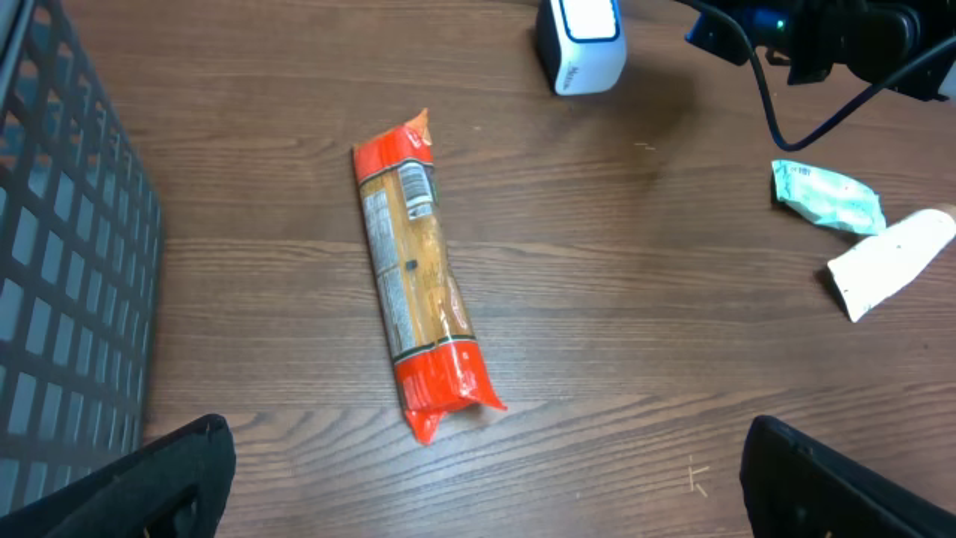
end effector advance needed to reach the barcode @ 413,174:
38 centimeters.
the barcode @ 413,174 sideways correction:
6 centimeters left.
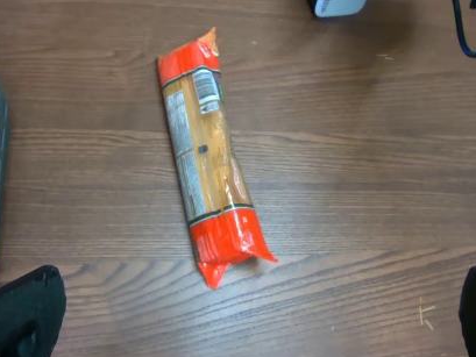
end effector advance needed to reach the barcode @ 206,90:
37 centimeters.
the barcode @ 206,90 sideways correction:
6 centimeters left.
